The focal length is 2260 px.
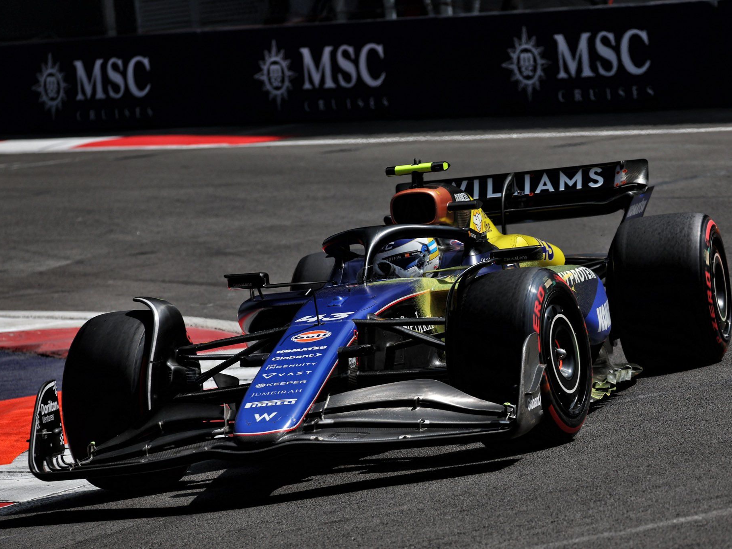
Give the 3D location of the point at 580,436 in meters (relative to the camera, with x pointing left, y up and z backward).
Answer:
(-1.03, -0.78, -10.88)

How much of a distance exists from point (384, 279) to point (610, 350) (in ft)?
5.36

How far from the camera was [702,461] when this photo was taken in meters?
9.19

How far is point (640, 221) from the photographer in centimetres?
1399

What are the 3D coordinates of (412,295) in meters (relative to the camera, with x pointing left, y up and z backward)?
(-0.25, -0.11, -11.94)

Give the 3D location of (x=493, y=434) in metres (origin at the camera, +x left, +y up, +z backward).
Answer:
(-0.54, -0.68, -9.64)

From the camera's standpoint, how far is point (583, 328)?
11.4 meters

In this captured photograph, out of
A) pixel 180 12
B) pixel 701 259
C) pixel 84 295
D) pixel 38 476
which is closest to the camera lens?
pixel 38 476

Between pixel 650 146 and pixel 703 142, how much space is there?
0.88 metres

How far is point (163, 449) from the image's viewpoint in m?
10.3

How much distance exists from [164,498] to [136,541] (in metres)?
1.72

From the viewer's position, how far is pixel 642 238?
13.7 metres

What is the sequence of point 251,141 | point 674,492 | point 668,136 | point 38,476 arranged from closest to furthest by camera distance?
point 674,492, point 38,476, point 668,136, point 251,141

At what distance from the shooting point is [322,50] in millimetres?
44629

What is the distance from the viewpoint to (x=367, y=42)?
43.8m

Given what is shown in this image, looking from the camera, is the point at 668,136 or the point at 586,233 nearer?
the point at 586,233

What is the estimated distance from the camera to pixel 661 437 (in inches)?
399

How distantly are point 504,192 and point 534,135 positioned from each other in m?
21.2

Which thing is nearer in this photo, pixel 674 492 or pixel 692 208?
pixel 674 492

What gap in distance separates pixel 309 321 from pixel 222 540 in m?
2.64

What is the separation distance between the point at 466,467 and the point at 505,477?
0.61 m

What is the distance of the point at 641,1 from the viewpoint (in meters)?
40.2

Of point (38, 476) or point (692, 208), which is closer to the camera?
point (38, 476)
